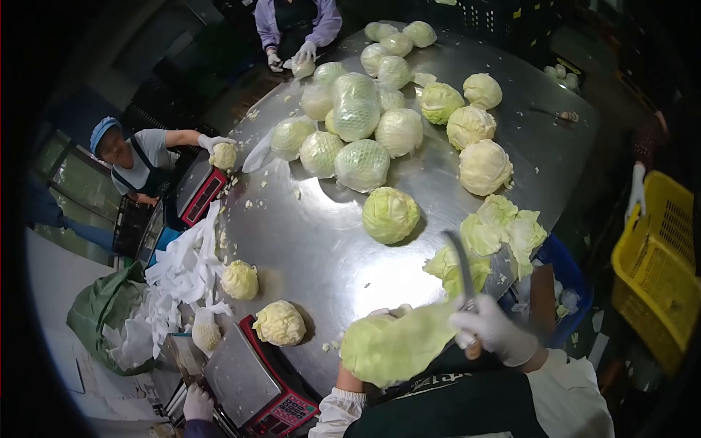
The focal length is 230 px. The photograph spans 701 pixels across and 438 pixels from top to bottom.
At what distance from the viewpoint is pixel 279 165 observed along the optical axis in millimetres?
749

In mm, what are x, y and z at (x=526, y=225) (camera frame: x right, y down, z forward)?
(354, 2, 433)

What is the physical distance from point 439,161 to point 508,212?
0.756ft

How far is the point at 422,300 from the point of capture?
457 mm

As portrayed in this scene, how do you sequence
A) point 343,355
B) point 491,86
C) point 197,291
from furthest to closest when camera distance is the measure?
point 197,291, point 491,86, point 343,355

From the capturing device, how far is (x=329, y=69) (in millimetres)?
703

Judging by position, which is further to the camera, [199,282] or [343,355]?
[199,282]

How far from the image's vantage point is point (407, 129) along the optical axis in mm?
514

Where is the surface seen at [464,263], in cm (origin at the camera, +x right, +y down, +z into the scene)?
(11.6, 5.0, 26.6)

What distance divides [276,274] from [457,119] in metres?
0.65

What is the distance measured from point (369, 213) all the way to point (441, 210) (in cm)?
18.5

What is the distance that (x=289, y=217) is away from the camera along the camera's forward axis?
65.1cm

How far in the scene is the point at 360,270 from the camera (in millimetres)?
532

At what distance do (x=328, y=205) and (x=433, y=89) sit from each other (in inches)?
17.24

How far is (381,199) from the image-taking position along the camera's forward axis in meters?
0.45

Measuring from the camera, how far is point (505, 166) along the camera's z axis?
43.1 centimetres

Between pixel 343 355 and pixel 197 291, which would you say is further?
pixel 197 291

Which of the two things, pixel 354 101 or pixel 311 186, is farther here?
pixel 311 186

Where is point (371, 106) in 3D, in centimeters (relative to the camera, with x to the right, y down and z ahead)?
(-0.5, -30.3, 52.0)

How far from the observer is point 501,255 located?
449 millimetres

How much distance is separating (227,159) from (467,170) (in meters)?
0.84

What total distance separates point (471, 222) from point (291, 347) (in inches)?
22.77

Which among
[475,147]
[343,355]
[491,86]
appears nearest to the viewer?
[343,355]
